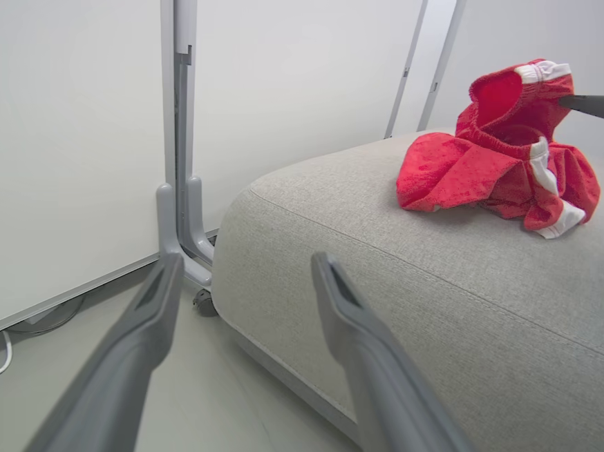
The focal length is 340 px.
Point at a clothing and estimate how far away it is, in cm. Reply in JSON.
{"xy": [498, 166], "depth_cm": 32.7}
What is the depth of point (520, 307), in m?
0.285
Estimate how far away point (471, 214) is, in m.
0.381
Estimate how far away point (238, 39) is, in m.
0.683
